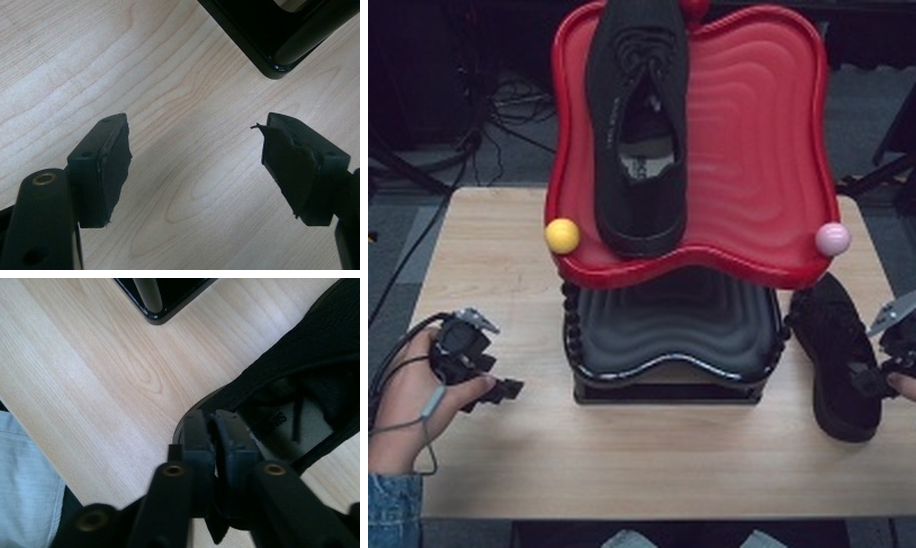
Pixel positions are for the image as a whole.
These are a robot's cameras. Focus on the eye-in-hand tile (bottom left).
Q1. So how far away from us is the spot at (289, 432) in this picture? Use a full sentence.
A1. The spot at (289, 432) sits 18.2 centimetres from the camera.

Q2. Estimate how far the spot at (270, 484) lies from the spot at (81, 322) in the physical scene. Use a full sentence.
A2. Measured in 3D, the distance from the spot at (81, 322) to the spot at (270, 484) is 22.2 centimetres.

Q3. How far does the spot at (81, 322) lie from the point of view of this shot? Use a full sentence.
A3. The z-distance from the camera to the spot at (81, 322) is 22.5 centimetres.

Q4. How far away from the viewer does the spot at (72, 316) sit? Use a full sentence.
A4. The camera's distance to the spot at (72, 316) comes out to 22.6 centimetres.

Q5. So how far away from us is the spot at (143, 464) in this picture? Use a full sentence.
A5. The camera sees the spot at (143, 464) at a depth of 21.7 centimetres.

